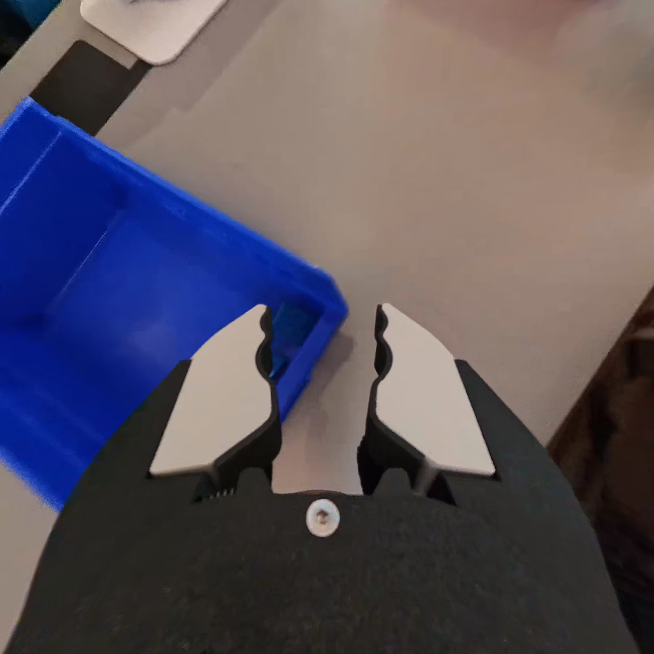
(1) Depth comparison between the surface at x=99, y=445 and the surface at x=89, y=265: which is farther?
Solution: surface at x=89, y=265
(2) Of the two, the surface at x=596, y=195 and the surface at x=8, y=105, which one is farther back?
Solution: surface at x=8, y=105
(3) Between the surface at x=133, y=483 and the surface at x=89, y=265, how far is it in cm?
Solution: 34.1
